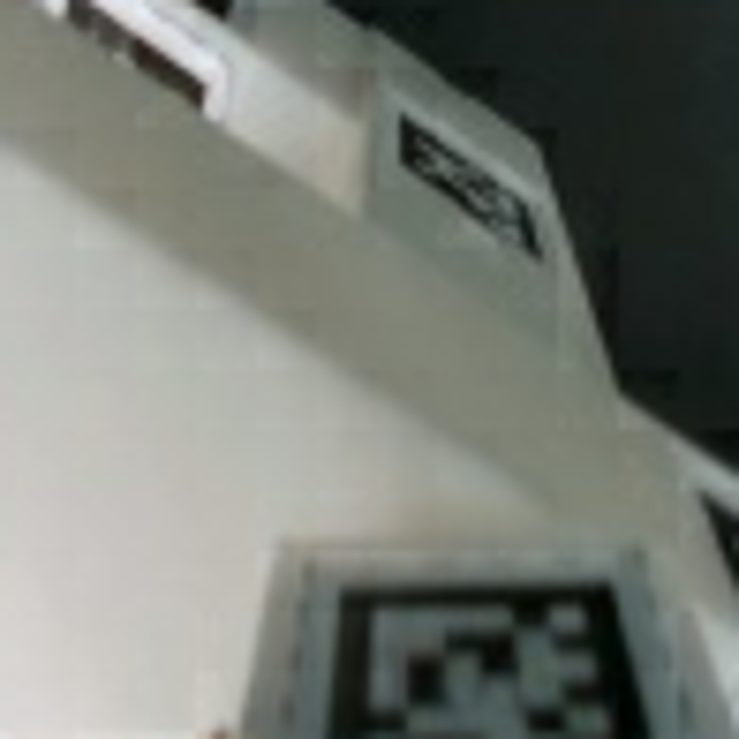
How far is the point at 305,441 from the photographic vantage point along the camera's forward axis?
0.091 metres

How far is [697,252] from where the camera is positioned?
0.196 m

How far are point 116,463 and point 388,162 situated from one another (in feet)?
0.209

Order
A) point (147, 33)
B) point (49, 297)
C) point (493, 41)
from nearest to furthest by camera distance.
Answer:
point (49, 297) < point (147, 33) < point (493, 41)

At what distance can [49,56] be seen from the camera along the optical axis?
0.101 m

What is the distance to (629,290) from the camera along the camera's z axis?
19.7cm

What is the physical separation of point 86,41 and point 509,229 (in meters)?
0.066

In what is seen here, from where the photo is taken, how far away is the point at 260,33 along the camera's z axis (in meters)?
0.162

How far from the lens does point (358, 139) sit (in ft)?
0.510

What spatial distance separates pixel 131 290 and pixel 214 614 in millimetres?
16

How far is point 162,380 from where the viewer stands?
3.53 inches

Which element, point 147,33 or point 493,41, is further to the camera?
point 493,41

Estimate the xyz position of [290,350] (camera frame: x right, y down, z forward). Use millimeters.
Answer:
(-6, -1, 90)

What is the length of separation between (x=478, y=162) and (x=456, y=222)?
23 millimetres

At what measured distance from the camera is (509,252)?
5.86 inches

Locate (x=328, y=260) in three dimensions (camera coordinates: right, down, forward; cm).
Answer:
(-0.4, -0.5, 10.4)

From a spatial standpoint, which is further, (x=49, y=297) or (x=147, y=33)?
(x=147, y=33)

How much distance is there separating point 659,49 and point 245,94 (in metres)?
0.072

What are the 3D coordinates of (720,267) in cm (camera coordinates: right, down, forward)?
(5.8, -0.9, 19.6)

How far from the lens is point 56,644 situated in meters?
0.093

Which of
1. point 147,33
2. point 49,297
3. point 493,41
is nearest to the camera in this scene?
point 49,297
